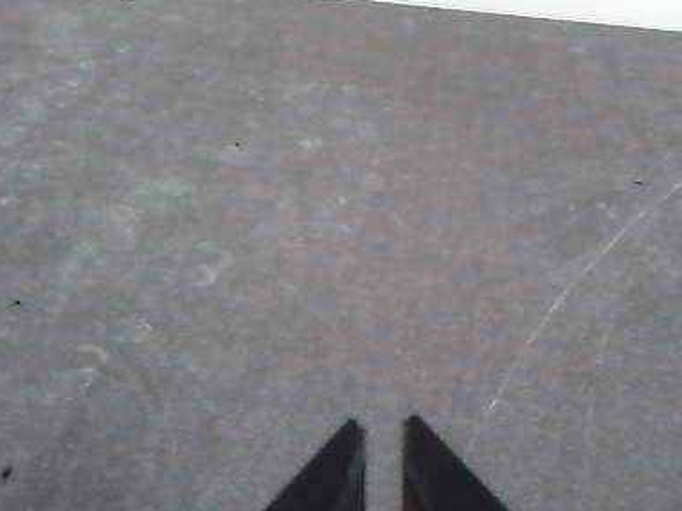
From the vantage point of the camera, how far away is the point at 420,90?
54.0 cm

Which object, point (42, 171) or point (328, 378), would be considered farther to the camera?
point (42, 171)

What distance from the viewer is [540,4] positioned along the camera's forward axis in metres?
0.677

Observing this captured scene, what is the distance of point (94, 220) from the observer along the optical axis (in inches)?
14.95

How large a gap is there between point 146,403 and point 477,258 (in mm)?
168

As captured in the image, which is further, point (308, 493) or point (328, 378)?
point (328, 378)

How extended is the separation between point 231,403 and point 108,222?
0.131 m

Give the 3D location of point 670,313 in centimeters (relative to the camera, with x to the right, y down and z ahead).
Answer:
(14.5, 2.6, 35.3)

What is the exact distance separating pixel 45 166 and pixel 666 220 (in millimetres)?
321

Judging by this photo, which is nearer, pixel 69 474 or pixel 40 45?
pixel 69 474

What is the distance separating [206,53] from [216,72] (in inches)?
1.35

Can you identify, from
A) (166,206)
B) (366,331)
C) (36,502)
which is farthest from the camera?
(166,206)

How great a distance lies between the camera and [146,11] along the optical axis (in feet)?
2.037

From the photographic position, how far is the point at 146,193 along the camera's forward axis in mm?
404

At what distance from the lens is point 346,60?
22.69 inches

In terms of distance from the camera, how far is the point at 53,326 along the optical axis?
1.039 feet

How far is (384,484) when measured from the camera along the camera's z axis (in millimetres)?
263

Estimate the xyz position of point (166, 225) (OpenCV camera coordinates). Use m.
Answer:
(-0.081, -0.014, 0.382)

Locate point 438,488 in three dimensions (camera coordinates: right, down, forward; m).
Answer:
(0.012, 0.028, 0.097)

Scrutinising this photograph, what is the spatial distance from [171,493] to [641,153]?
0.356 m

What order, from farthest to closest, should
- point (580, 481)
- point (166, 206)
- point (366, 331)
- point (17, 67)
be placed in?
1. point (17, 67)
2. point (166, 206)
3. point (366, 331)
4. point (580, 481)

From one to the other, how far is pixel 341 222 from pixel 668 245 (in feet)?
0.539

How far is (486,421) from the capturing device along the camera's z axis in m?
0.290
